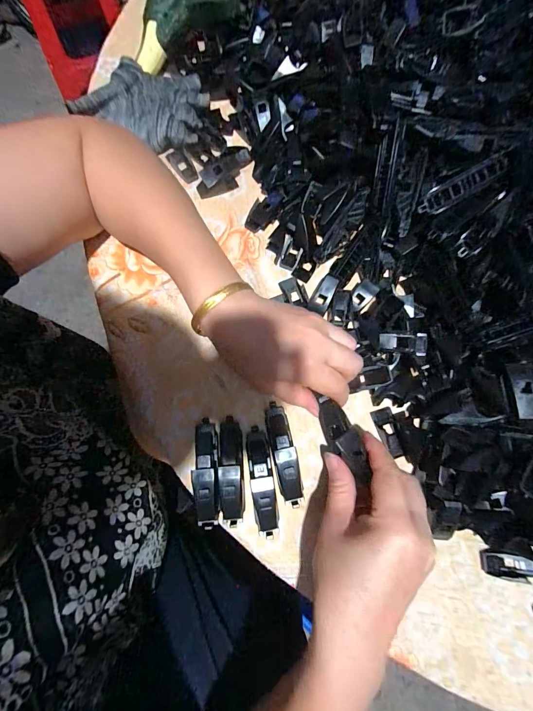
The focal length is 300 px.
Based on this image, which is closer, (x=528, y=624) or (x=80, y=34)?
(x=528, y=624)

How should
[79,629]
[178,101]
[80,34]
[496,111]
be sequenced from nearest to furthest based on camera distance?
1. [79,629]
2. [496,111]
3. [178,101]
4. [80,34]

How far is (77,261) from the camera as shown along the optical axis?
3.405 feet

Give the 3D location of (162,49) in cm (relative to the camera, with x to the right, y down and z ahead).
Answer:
(-11.1, -32.8, 32.6)

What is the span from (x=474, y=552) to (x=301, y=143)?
0.393m

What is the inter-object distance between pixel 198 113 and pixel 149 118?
5.0cm

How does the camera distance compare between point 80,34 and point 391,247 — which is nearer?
point 391,247

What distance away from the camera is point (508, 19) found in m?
0.265

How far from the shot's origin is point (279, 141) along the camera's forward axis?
311 millimetres

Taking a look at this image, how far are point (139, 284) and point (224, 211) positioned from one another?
0.115 m

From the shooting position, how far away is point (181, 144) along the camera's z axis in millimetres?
314

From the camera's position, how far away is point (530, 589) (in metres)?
0.239

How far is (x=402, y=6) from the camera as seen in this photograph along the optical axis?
0.279 metres

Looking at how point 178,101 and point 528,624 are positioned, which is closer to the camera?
point 528,624

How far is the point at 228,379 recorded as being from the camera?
0.910ft

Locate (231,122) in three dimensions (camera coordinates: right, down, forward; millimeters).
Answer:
(-38, -256, 334)

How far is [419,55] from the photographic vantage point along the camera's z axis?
26.3 centimetres

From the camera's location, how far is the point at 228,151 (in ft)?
1.056

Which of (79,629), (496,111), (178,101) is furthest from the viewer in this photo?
(178,101)

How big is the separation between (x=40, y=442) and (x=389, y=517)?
0.244 metres

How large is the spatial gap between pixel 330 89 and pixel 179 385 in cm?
31.3

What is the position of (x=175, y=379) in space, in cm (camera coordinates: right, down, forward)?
(-8.2, 2.1, 27.3)

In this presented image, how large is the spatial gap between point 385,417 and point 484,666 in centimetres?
19.0
